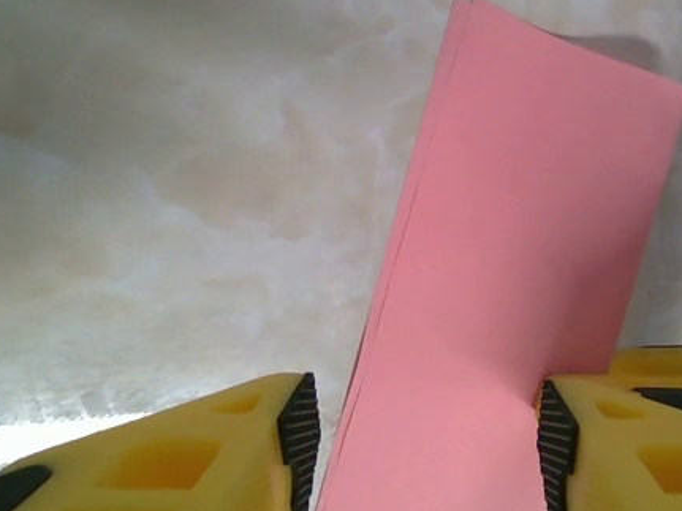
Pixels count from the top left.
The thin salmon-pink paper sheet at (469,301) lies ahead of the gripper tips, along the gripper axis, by 3.1 inches.
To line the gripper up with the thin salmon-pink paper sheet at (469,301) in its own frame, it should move 0.5 inches to the right and 1.5 inches down.
